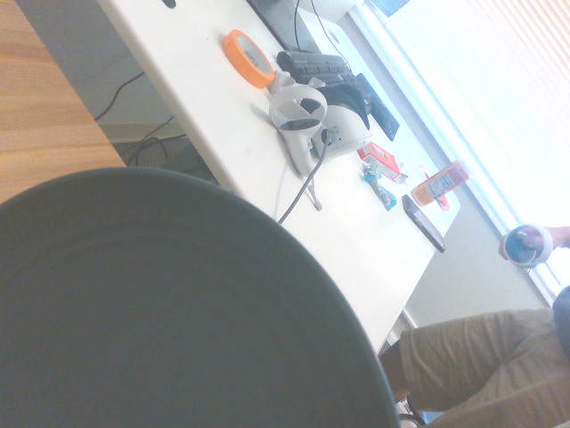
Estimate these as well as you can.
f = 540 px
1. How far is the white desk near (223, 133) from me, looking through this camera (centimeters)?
About 72cm.
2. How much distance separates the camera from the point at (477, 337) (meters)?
About 1.24m.
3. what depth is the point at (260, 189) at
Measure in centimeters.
About 71cm.
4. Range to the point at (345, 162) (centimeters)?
About 106cm.
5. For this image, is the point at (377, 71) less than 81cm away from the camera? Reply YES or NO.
NO.
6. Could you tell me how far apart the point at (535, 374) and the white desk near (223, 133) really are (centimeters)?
About 78cm.
